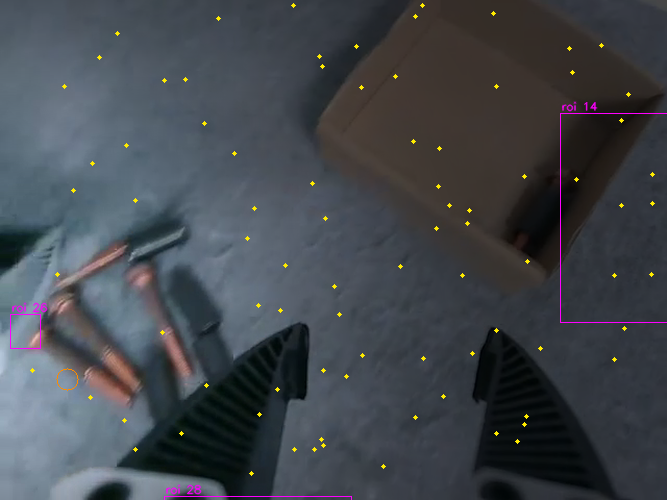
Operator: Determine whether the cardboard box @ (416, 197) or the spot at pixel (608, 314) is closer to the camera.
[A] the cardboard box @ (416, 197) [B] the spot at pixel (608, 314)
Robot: [A] the cardboard box @ (416, 197)
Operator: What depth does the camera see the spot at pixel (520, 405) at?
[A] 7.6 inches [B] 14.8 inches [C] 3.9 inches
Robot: [C] 3.9 inches
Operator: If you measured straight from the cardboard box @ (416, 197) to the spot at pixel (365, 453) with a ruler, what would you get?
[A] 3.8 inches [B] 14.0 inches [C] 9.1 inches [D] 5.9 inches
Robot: [D] 5.9 inches
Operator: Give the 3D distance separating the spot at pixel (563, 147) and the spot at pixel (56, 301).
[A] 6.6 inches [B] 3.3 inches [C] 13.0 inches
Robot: [C] 13.0 inches
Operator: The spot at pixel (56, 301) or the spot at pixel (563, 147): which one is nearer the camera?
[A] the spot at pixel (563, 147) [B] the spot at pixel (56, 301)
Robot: [B] the spot at pixel (56, 301)
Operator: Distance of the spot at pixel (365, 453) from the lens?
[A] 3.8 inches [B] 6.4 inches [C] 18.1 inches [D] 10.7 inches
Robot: [D] 10.7 inches
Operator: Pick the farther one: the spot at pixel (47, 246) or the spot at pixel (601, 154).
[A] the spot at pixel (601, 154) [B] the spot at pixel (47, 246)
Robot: [A] the spot at pixel (601, 154)
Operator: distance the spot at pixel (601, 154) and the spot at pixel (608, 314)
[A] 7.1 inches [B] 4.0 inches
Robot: [B] 4.0 inches
